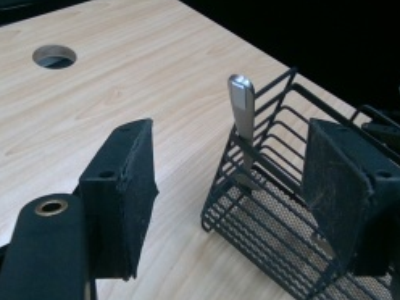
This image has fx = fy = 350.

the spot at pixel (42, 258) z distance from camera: 6.0 cm
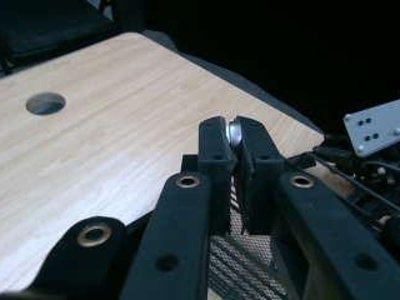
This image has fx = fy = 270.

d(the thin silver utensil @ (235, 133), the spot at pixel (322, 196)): 4.6 cm
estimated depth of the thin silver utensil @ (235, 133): 10.6 cm
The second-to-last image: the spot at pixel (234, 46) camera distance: 52.4 cm
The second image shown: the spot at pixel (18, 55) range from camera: 85.3 cm
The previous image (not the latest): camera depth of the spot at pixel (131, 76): 43.1 cm
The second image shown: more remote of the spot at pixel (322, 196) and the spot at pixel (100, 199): the spot at pixel (100, 199)
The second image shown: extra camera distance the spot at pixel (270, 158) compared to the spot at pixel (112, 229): 2.3 cm
